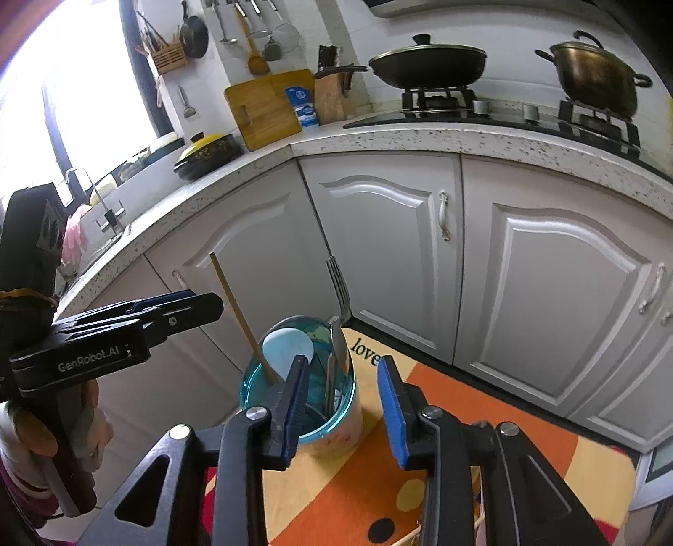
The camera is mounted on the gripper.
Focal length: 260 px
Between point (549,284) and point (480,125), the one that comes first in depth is point (480,125).
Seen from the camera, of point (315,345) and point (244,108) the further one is point (244,108).
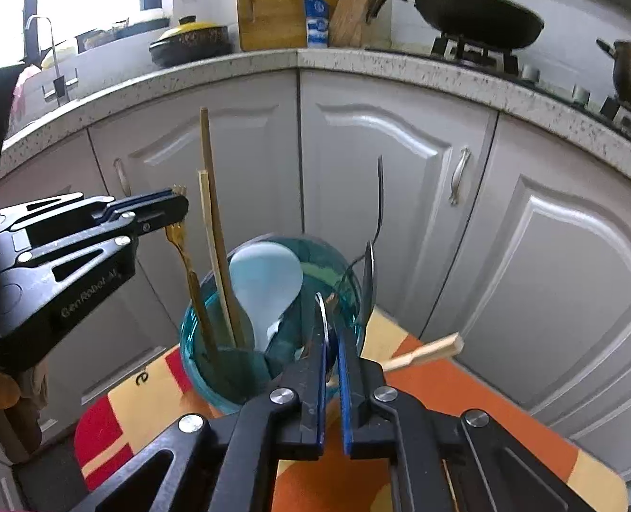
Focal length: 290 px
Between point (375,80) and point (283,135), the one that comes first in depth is point (375,80).
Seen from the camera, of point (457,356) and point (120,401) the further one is point (457,356).
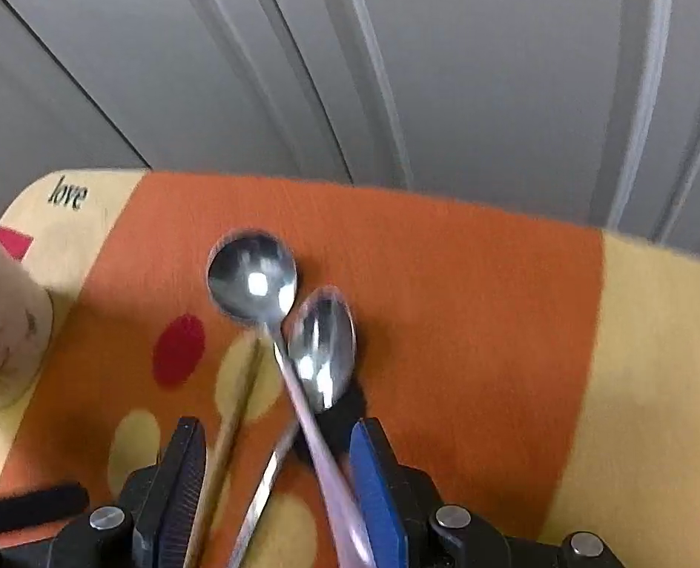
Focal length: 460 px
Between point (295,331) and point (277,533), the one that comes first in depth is point (277,533).
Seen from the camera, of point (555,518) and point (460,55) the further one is point (460,55).
